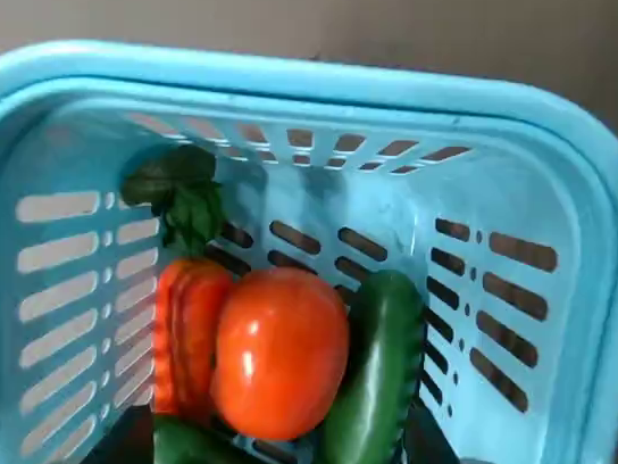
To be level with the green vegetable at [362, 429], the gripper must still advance 81 millimeters.
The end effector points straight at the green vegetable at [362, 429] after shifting 39 millimeters right and 49 millimeters down.
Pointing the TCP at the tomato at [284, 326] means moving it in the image up.
